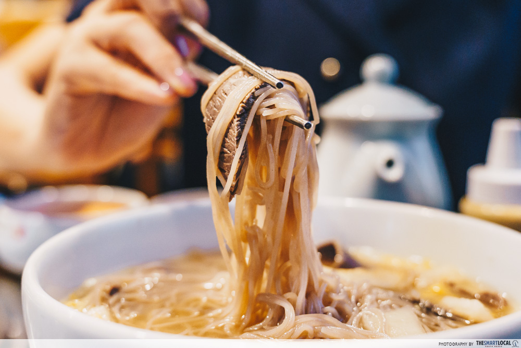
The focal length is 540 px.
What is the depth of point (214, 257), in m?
0.282
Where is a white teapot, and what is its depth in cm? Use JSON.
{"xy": [382, 142], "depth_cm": 29.7}
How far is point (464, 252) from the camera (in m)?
0.254
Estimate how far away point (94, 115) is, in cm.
33.8
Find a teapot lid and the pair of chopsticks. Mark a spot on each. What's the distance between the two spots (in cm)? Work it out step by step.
Teapot lid: at (379, 97), depth: about 31.3 cm
Pair of chopsticks: at (234, 60), depth: about 21.9 cm
Offset in the image plane: about 8.0 cm
Depth offset = 31.3 - 21.9 = 9.4 cm
Total distance = sqrt(offset in the image plane^2 + depth offset^2) = sqrt(8.0^2 + 9.4^2) = 12.3 cm
